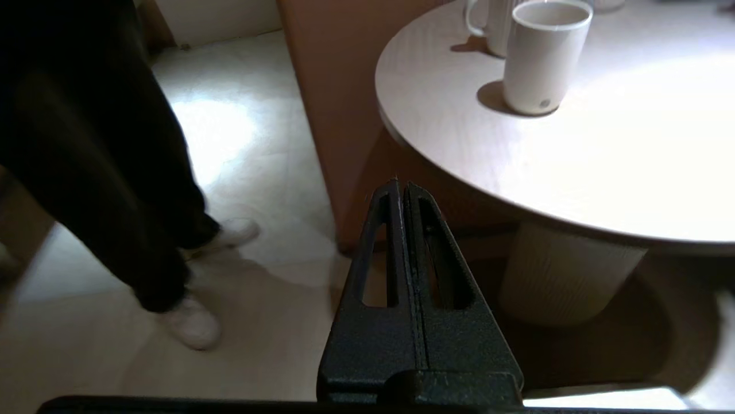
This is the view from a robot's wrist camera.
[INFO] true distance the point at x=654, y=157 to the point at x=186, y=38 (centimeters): 290
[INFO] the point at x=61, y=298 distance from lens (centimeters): 125
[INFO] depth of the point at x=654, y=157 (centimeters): 36
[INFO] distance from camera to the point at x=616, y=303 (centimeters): 100
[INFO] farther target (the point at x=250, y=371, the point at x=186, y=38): point at x=186, y=38
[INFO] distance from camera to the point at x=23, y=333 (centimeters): 118
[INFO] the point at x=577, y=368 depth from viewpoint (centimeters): 91
